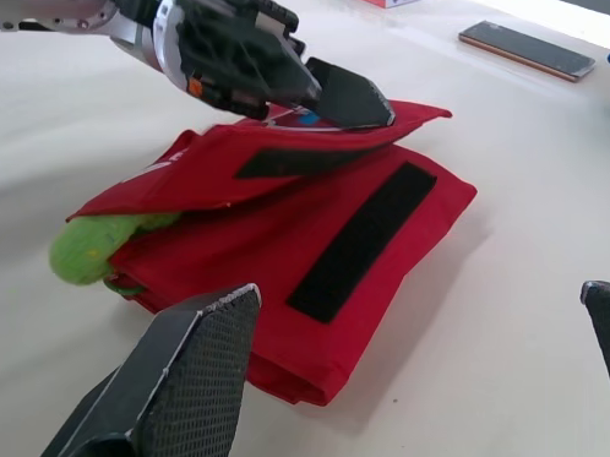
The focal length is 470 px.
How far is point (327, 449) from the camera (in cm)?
21.3
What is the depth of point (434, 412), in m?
0.229
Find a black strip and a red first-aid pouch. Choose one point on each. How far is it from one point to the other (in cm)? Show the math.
Black strip: pixel (328, 284), depth: about 22.4 cm
Red first-aid pouch: pixel (323, 223), depth: about 24.7 cm
Offset in the image plane: about 3.2 cm
Depth offset = 24.7 - 22.4 = 2.3 cm
Total distance = sqrt(offset in the image plane^2 + depth offset^2) = sqrt(3.2^2 + 2.3^2) = 3.9 cm
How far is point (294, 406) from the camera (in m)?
0.226
